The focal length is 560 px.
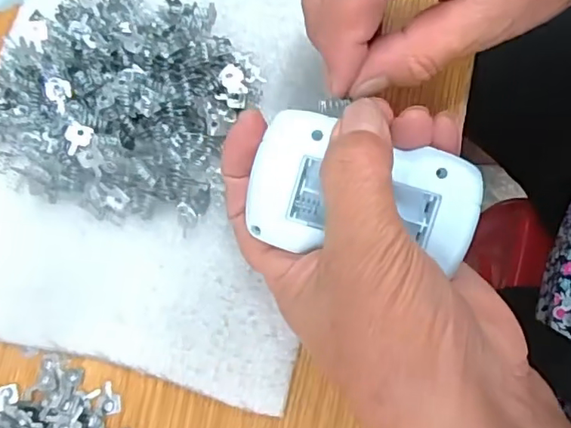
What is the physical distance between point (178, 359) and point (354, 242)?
0.377ft

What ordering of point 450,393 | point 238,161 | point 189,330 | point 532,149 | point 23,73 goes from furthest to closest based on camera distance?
point 532,149 → point 23,73 → point 189,330 → point 238,161 → point 450,393

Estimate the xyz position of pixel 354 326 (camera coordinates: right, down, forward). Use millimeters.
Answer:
(22, 35, 174)

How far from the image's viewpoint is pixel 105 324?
258 millimetres

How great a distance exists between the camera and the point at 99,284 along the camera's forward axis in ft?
0.865

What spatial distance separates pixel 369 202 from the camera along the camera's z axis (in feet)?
0.576

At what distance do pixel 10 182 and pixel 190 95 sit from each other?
0.098m

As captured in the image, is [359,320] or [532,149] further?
[532,149]

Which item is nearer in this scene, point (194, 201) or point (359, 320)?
point (359, 320)

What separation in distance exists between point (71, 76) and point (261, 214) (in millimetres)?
131

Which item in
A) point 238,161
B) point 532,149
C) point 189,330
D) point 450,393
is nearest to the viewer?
point 450,393

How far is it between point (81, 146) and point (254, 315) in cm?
10.6

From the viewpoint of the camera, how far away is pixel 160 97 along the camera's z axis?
0.262m

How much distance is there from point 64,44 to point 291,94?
0.375ft

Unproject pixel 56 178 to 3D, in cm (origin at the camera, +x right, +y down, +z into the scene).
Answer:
(-10.5, -1.7, 27.3)

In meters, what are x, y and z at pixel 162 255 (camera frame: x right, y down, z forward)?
(-0.055, 0.019, 0.264)

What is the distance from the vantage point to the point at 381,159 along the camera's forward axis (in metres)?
0.180

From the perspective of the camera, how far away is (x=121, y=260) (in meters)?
0.266

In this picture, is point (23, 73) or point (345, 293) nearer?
point (345, 293)

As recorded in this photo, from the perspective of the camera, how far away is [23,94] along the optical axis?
0.935 ft

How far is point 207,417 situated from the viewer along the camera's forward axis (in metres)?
0.251

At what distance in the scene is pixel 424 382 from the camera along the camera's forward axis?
0.161 metres

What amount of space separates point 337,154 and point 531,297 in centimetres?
31.2
